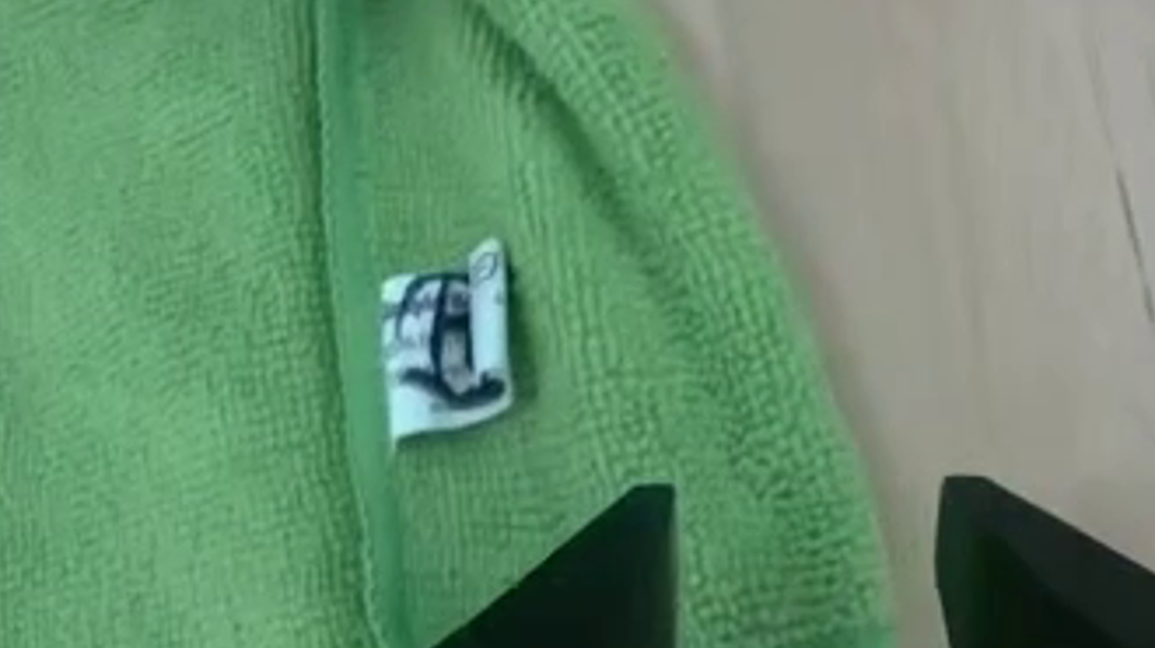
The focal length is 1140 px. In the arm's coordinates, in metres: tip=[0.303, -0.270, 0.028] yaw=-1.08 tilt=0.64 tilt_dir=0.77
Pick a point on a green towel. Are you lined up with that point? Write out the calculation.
Green towel: pixel (5, 509)
Where the gripper would land if lowered vertically: (823, 551)
Gap right in the picture: about -0.125 m
Gap up in the picture: about 0.009 m
Picture right, in the arm's axes = (cos(yaw), sin(yaw)) = (cos(-1.08), sin(-1.08)) = (0.471, -0.882)
Picture up, in the arm's axes = (-sin(yaw), cos(yaw)) = (0.882, 0.471)
Move = gap right * picture right + gap up * picture up = -0.125 * (0.471, -0.882) + 0.009 * (0.882, 0.471) = (-0.051, 0.114) m
New position = tip + move = (0.303, -0.270) + (-0.051, 0.114) = (0.252, -0.156) m
Length of the move = sqrt((-0.051)^2 + 0.114^2) = 0.125 m
Lined up (within 0.02 m)? 0.125 >= 0.02, so no
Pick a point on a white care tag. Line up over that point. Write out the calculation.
White care tag: pixel (449, 376)
Where the gripper would land if lowered vertically: (823, 551)
Gap right in the picture: about -0.049 m
Gap up in the picture: about 0.024 m
Picture right, in the arm's axes = (cos(yaw), sin(yaw)) = (cos(-1.08), sin(-1.08)) = (0.471, -0.882)
Picture up, in the arm's axes = (-sin(yaw), cos(yaw)) = (0.882, 0.471)
Move = gap right * picture right + gap up * picture up = -0.049 * (0.471, -0.882) + 0.024 * (0.882, 0.471) = (-0.002, 0.055) m
New position = tip + move = (0.303, -0.270) + (-0.002, 0.055) = (0.301, -0.215) m
Length of the move = sqrt((-0.002)^2 + 0.055^2) = 0.055 m
Already lined up (within 0.02 m)? 0.055 >= 0.02, so no
